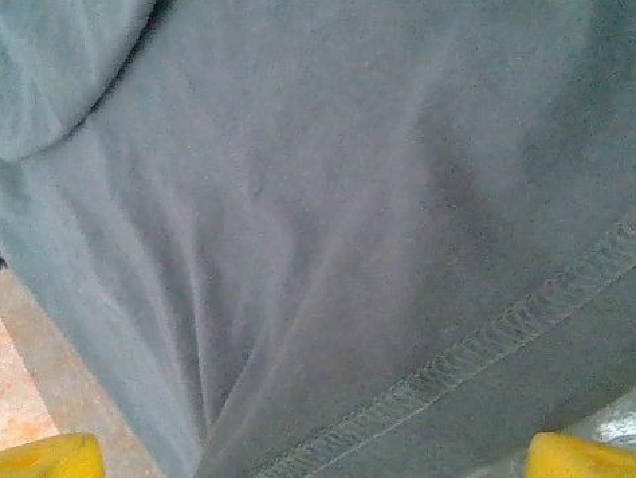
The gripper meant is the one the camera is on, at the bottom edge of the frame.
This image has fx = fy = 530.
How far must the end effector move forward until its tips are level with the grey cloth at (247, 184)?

Approx. 10.5 cm.

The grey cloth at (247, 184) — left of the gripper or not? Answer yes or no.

yes

